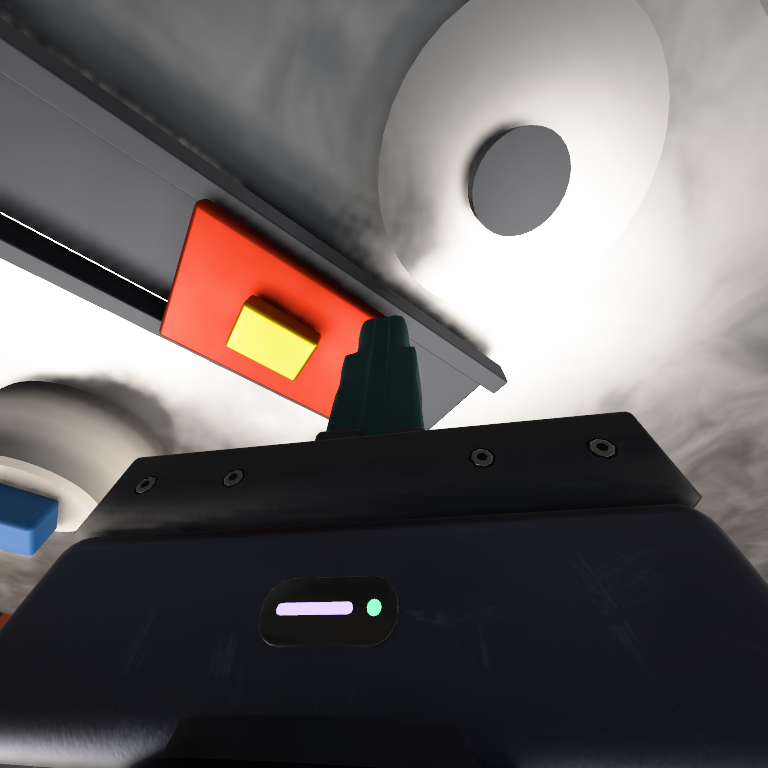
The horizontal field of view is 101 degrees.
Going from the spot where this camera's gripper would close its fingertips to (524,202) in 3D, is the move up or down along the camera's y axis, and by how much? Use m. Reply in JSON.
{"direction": "up", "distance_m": 0.048}

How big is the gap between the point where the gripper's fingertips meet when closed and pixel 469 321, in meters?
0.076

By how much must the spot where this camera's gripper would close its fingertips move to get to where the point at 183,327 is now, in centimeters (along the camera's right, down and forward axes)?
(-10.9, -0.7, 1.9)

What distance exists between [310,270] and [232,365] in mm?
76

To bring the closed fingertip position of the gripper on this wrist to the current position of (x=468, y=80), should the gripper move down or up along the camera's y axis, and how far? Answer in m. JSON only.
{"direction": "up", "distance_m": 0.083}

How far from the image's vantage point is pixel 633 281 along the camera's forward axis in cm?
18.3

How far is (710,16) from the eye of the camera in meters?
0.121

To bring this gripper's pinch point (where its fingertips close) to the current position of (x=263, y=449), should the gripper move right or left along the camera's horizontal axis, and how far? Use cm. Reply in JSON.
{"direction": "left", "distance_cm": 2.8}

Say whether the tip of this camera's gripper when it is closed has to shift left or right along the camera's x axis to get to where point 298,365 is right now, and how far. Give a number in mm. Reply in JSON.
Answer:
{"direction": "left", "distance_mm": 47}

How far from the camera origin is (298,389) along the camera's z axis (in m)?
0.194

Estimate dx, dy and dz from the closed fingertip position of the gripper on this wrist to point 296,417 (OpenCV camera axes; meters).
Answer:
(-0.073, 0.050, 0.108)

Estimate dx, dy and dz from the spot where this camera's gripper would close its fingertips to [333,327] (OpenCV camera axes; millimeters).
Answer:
(-28, -7, 16)

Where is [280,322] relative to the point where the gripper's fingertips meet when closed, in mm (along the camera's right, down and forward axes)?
(-52, -7, 4)

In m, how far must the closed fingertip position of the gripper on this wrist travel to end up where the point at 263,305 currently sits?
0.062

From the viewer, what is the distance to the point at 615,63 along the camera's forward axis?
0.107m

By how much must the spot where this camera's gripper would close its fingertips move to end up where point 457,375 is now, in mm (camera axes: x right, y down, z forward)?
(48, 17, 62)

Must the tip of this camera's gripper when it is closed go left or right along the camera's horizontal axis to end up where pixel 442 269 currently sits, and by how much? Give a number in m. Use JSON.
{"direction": "right", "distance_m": 0.027}

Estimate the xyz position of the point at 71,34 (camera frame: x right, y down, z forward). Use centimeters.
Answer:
(-12.8, -14.3, 13.0)

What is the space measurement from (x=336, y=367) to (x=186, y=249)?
0.296 ft

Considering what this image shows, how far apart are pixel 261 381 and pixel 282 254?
7.8 cm
